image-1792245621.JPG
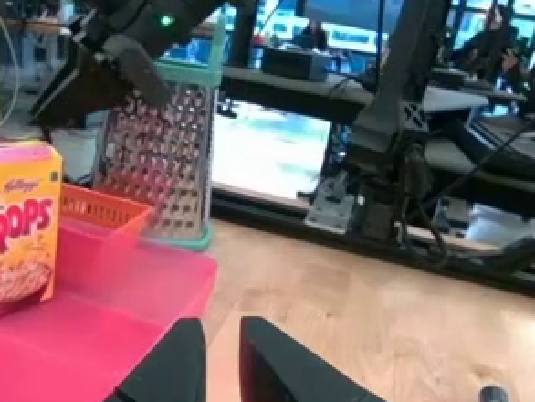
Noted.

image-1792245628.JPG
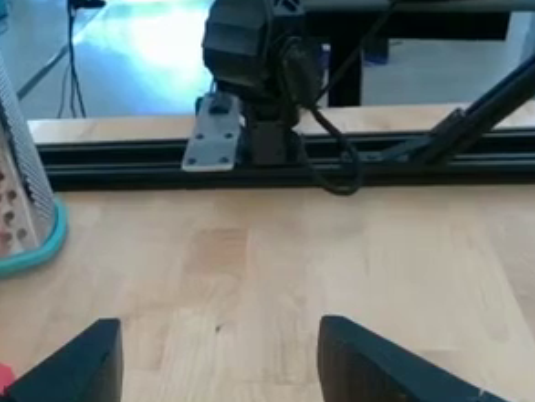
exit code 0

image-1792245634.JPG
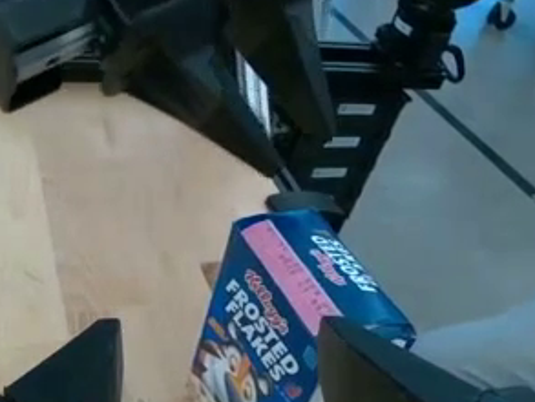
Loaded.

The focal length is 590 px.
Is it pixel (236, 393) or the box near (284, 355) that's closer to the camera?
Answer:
The box near (284, 355)
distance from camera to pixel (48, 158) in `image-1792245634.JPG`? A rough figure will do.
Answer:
0.44 metres
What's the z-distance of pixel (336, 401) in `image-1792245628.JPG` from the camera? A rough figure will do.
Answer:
0.10 metres
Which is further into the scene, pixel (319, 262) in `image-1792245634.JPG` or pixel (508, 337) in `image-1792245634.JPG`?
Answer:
Pixel (508, 337) in `image-1792245634.JPG`
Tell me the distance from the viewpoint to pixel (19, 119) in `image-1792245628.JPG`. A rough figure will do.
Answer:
0.45 metres
